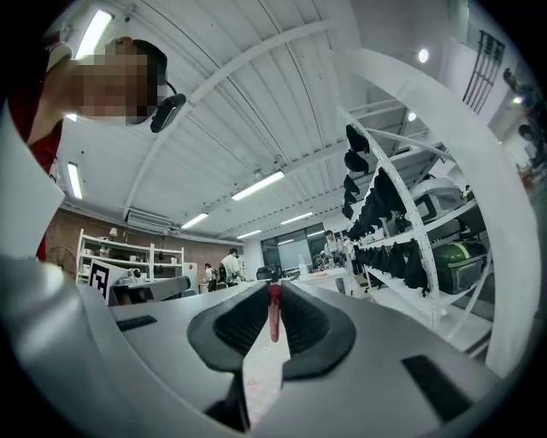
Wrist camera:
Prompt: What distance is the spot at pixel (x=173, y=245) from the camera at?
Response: I'd estimate 3777 mm.

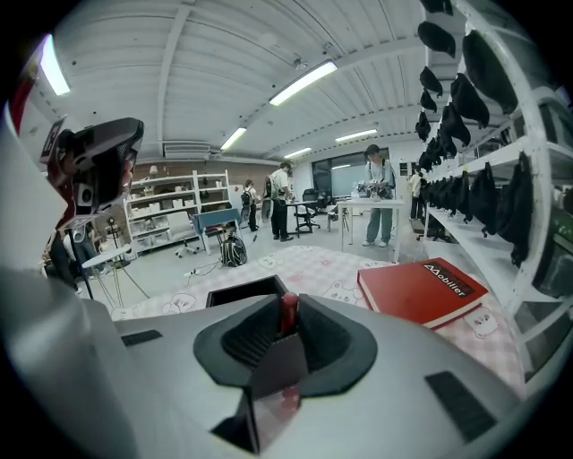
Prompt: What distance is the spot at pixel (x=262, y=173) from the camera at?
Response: I'd estimate 5202 mm.

